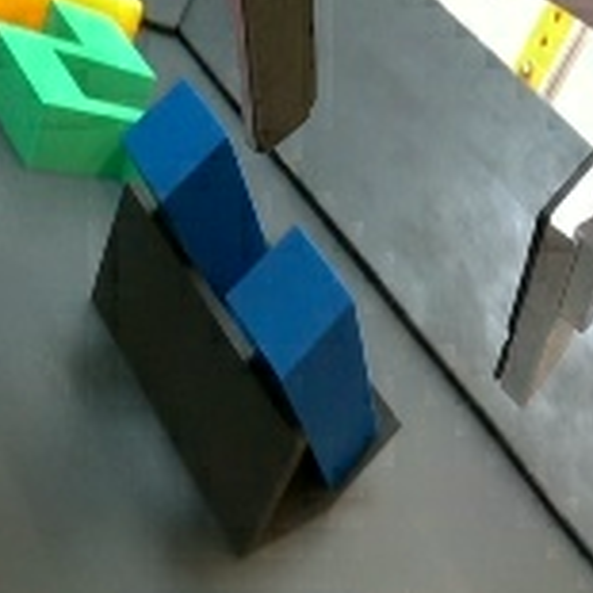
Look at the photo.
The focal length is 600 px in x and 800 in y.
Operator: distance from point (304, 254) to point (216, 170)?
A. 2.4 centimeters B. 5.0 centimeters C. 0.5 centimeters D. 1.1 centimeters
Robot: B
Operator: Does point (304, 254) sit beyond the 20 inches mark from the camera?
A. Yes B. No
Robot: B
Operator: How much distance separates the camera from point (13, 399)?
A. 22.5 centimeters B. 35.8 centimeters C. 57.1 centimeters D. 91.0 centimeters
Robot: A
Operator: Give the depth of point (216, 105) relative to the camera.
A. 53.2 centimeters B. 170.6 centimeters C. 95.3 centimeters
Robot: A
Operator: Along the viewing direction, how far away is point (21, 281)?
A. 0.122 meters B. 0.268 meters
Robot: B
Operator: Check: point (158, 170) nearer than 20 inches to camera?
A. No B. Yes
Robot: B
